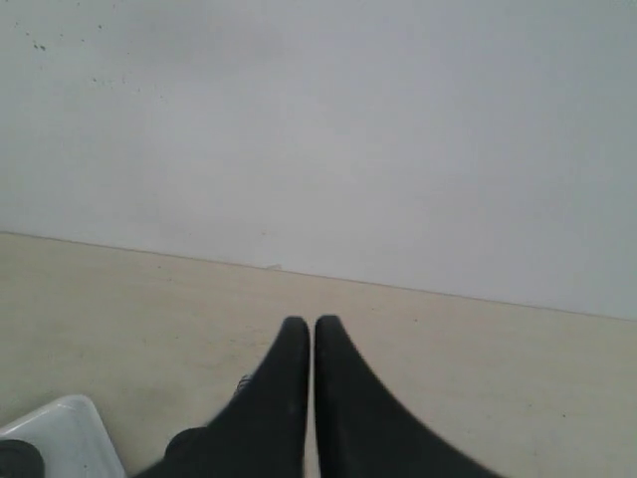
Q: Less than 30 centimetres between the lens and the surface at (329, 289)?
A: Nope.
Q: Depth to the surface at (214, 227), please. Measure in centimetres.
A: I'd say 72.7 centimetres.
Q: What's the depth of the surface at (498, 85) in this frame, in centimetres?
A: That's 51.1 centimetres.
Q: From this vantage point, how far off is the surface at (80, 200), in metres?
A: The depth is 0.760 metres.
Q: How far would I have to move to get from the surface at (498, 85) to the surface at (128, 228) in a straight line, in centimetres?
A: They're about 56.8 centimetres apart.
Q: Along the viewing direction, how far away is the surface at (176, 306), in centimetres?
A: Looks like 69.5 centimetres.
